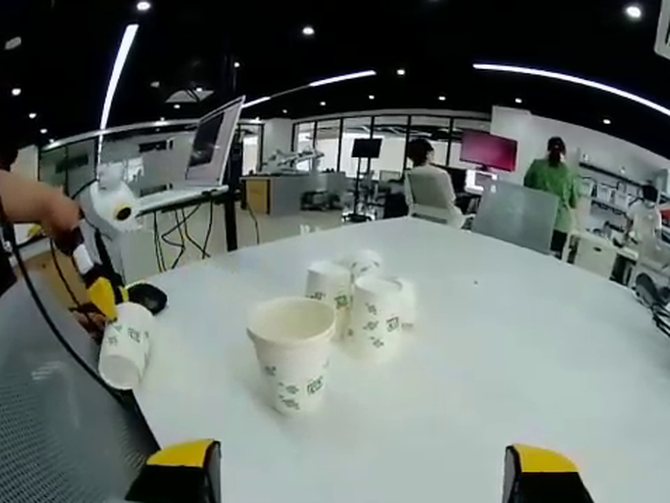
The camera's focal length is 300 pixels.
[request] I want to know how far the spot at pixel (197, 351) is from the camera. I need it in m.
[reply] About 0.33 metres
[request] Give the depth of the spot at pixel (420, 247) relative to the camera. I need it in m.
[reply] About 0.83 metres
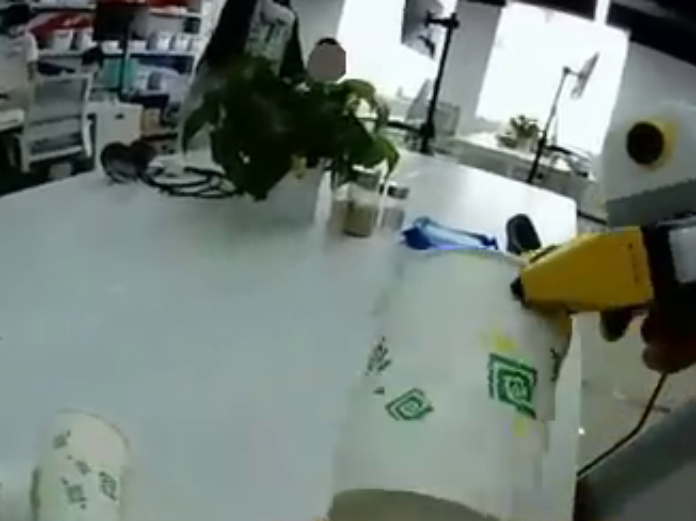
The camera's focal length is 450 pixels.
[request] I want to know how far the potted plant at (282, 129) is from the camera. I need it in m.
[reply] About 0.71 metres
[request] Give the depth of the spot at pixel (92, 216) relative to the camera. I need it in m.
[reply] About 0.77 metres
